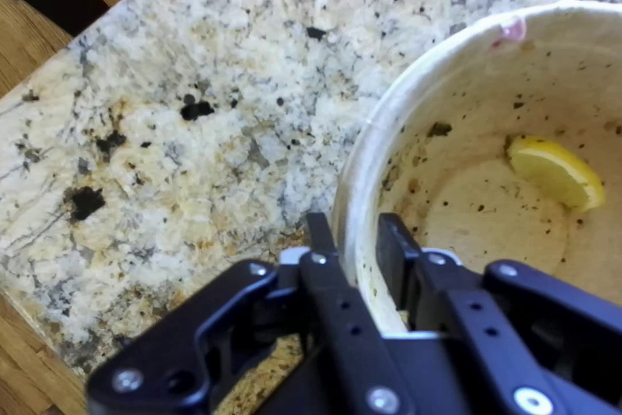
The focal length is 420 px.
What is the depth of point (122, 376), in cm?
8.1
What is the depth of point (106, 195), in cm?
23.1
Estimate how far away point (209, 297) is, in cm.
10.7
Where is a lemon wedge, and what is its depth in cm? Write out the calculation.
Position in the image: (555, 172)
Edge pixels: (510, 141), (602, 203)
Size in pixels = sqrt((602 - 510)^2 + (203 - 141)^2) = 111 px
Physical size ≈ 5.5 cm
Distance from the camera = focal length * physical size / size in pixels = 420 * 5.5 / 111 = 20.8 cm
